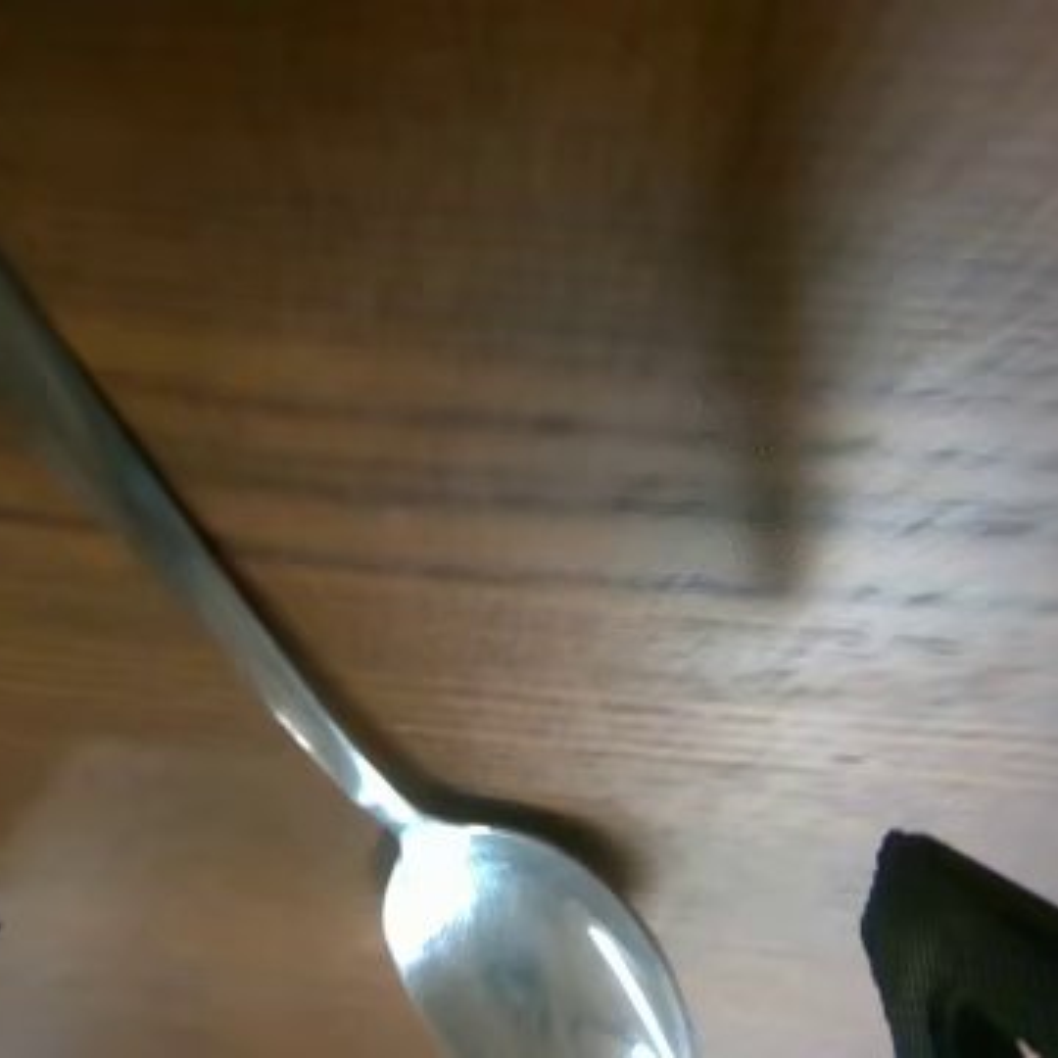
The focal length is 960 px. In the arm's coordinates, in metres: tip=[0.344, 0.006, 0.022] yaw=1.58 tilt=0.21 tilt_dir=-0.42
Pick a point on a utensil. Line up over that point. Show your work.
Utensil: at (530, 965)
Spot straight below the gripper: (437, 654)
Error right in the image ~ 0.015 m
Error up in the image ~ -0.058 m
Image right, in the arm's axes = (cos(yaw), sin(yaw)) = (cos(1.58), sin(1.58)) = (-0.009, 1.000)
Image up, in the arm's axes = (-sin(yaw), cos(yaw)) = (-1.000, -0.009)
Move = error right * image right + error up * image up = 0.015 * (-0.009, 1.000) + (-0.058) * (-1.000, -0.009) = (0.058, 0.016) m
Goal = tip + move = (0.344, 0.006) + (0.058, 0.016) = (0.402, 0.022) m
Distance to move = sqrt(0.058**2 + 0.016**2) = 0.060 m
Lined up to begin with (within 0.02 m)? 0.060 >= 0.02, so no
